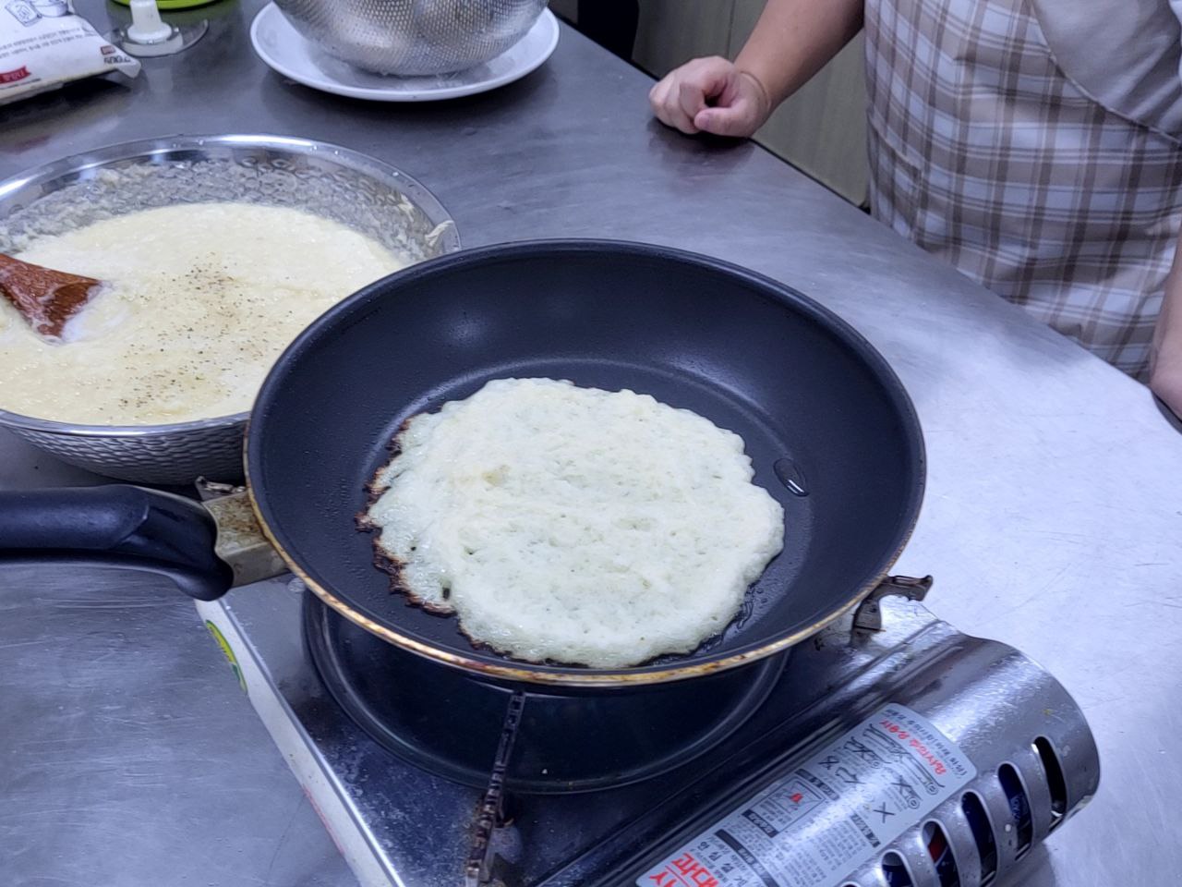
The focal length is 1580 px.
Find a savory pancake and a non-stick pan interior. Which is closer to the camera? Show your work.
Savory pancake: at (574, 520), depth ≈ 62.8 cm
Non-stick pan interior: at (594, 346), depth ≈ 72.6 cm
Depths: 62.8 < 72.6
Answer: savory pancake
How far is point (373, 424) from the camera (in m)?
0.68
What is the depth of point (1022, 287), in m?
0.97
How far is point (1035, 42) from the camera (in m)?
0.87
